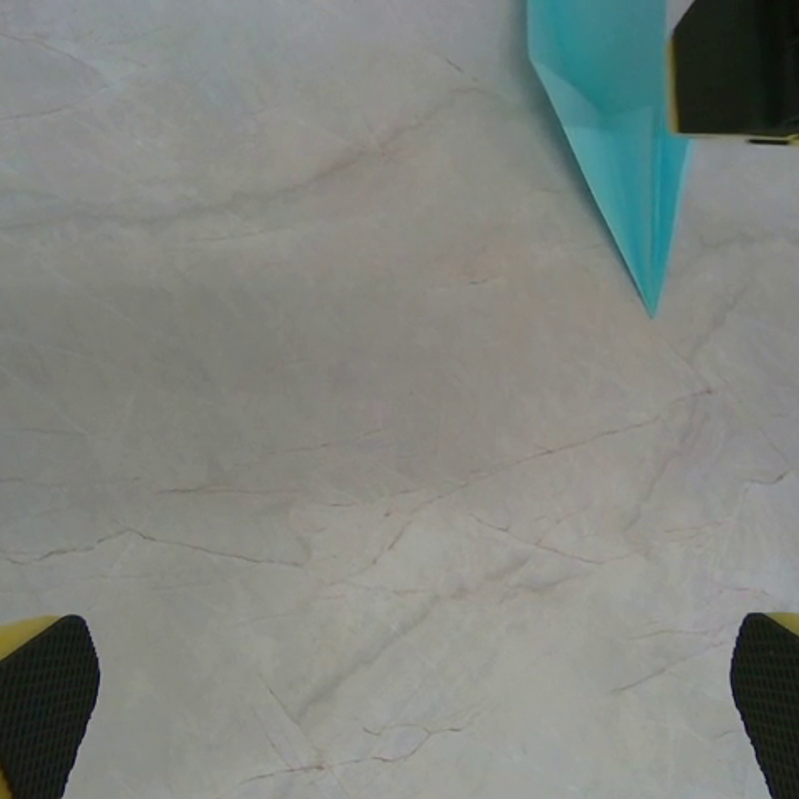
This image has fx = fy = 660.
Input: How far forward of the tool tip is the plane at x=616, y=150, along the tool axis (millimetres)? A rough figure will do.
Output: 271 millimeters
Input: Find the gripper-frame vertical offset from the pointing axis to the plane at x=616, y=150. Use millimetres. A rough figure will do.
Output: Up 43 millimeters
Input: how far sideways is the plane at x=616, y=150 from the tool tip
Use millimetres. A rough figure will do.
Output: Right 102 millimeters
